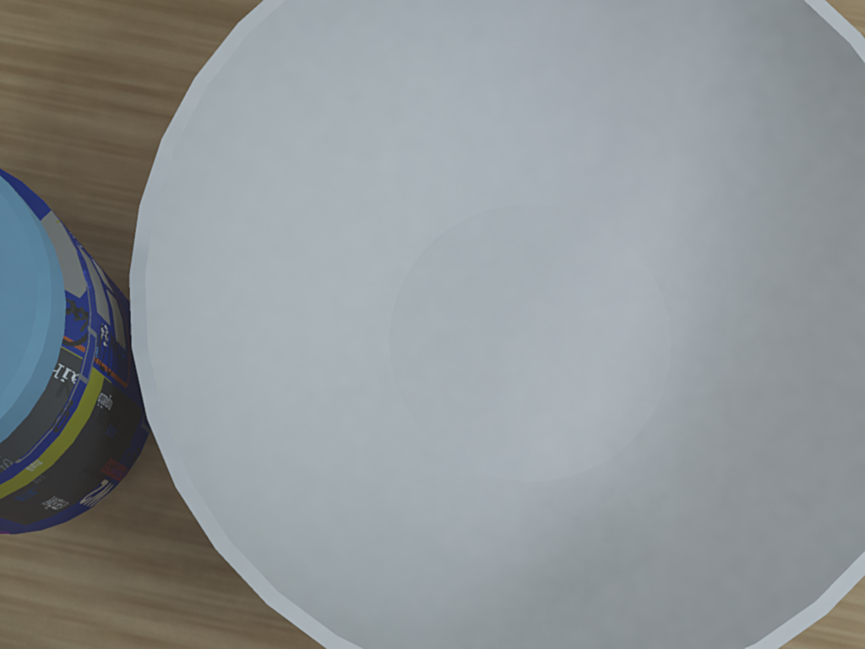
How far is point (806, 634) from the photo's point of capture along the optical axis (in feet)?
1.22

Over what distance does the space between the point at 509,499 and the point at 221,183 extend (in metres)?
0.09

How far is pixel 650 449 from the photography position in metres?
0.37

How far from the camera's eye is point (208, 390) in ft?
1.13

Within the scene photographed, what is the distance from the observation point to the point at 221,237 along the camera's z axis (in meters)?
0.35

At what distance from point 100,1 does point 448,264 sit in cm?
10.6

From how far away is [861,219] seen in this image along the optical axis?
35.0cm

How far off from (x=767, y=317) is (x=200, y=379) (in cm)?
12.6

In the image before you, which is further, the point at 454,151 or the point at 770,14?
the point at 454,151

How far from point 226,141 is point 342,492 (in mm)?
79

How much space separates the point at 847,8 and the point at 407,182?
0.12 m

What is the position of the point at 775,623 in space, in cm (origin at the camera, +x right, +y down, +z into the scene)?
(6.4, 5.6, 31.2)

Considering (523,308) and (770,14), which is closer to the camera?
(770,14)

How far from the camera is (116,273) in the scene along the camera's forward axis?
0.39 metres

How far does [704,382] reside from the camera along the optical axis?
376mm

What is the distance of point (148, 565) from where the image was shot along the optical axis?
1.227ft

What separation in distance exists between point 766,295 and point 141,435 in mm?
142

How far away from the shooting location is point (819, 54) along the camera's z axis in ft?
1.12

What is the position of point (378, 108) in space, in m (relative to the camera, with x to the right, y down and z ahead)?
(-0.012, -0.048, 0.372)

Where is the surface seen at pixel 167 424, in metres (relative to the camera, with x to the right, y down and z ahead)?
(-0.050, 0.019, 0.316)
